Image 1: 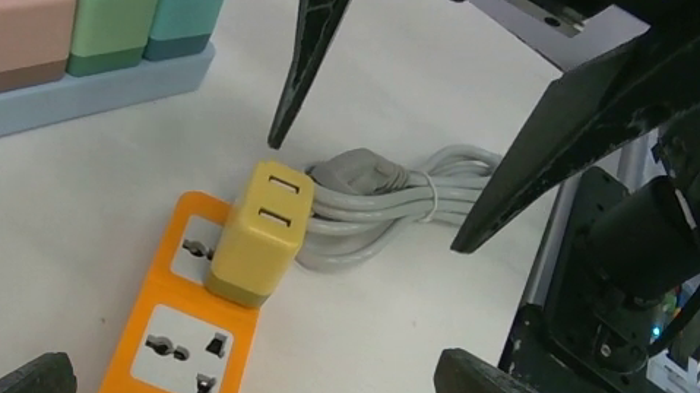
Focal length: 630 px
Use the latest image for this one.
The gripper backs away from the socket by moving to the right.
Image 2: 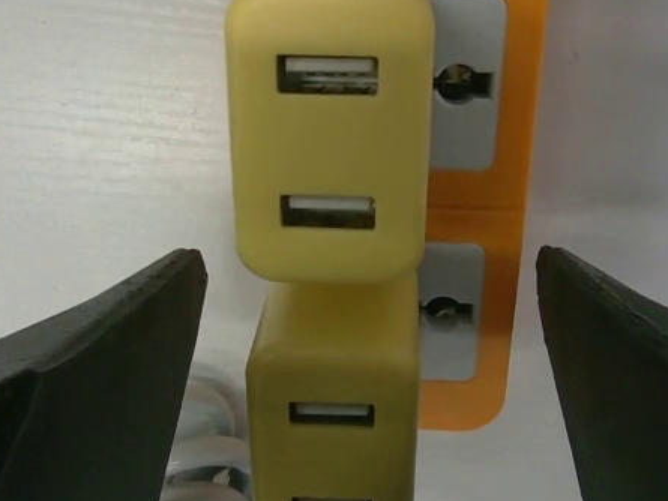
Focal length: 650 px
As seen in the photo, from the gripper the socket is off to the right.
